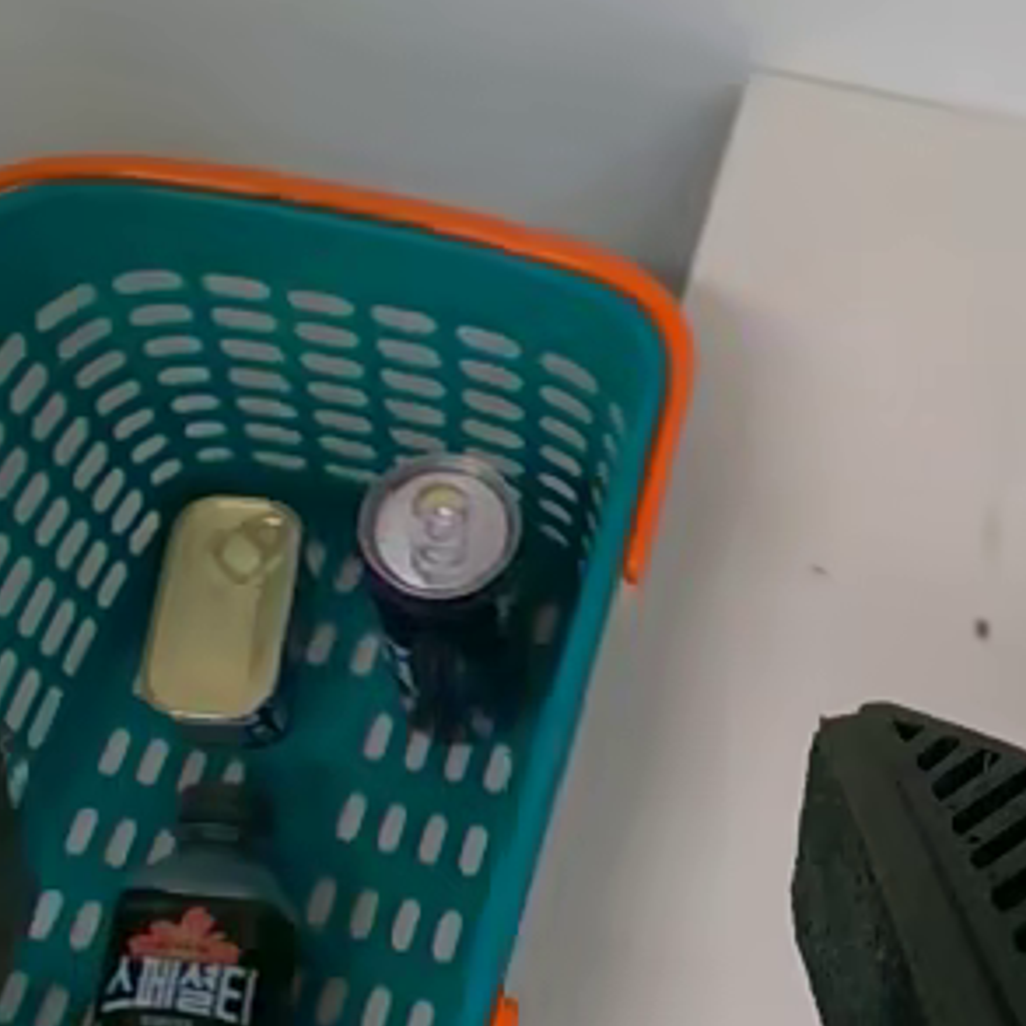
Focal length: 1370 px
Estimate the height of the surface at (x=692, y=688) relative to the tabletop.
Its height is 0 mm.
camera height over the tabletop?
The camera is at 427 mm.
